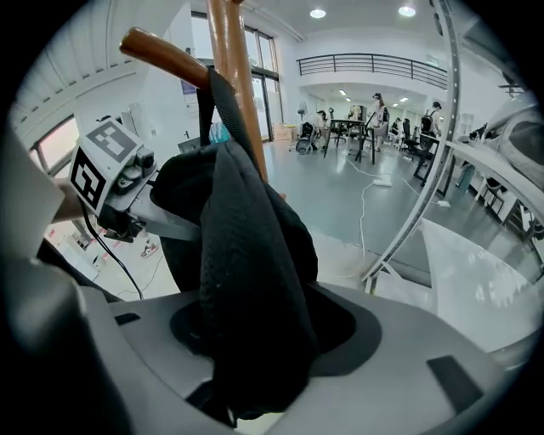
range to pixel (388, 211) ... 3 ft
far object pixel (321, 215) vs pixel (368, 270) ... Pixel (321, 215)
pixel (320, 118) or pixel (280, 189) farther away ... Pixel (320, 118)
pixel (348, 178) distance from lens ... 5 ft
